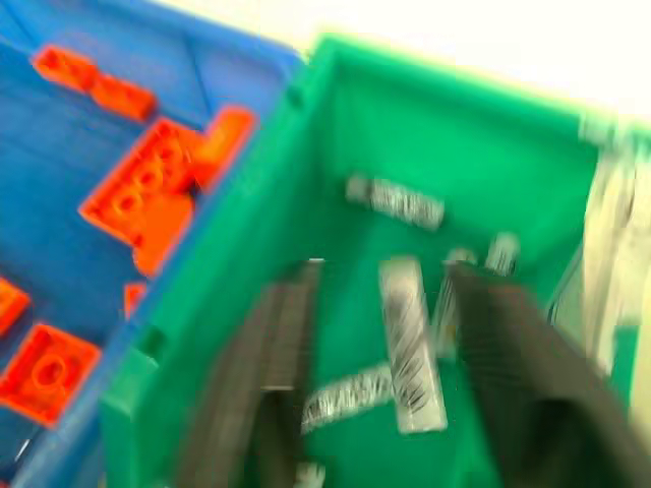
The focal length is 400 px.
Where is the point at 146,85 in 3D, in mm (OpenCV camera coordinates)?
(-111, -102, 256)

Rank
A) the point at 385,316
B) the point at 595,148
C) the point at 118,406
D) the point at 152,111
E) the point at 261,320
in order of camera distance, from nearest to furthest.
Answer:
the point at 261,320 → the point at 118,406 → the point at 595,148 → the point at 385,316 → the point at 152,111

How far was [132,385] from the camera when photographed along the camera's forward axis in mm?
104

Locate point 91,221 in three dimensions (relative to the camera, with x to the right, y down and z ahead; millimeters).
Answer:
(-122, -12, 213)

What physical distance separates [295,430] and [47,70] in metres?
0.302

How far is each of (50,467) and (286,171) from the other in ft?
0.386

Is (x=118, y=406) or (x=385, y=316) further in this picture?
(x=385, y=316)

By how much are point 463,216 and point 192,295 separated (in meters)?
0.154

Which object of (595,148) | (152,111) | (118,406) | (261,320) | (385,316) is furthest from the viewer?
(152,111)

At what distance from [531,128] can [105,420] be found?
0.563 ft

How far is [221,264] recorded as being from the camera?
12.4 cm

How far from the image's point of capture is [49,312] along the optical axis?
19.4 centimetres

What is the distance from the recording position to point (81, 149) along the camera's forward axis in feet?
0.809

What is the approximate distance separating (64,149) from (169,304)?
0.191m

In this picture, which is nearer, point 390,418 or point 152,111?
point 390,418

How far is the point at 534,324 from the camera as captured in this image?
66 mm

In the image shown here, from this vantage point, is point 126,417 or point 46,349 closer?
point 126,417

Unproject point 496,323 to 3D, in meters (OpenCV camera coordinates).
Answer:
(0.030, 0.014, 0.068)

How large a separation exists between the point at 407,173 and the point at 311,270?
146mm

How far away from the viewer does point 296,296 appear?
2.84 inches

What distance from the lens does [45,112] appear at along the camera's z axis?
260mm

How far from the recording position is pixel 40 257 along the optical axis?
0.211 metres

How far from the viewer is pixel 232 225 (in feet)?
0.420
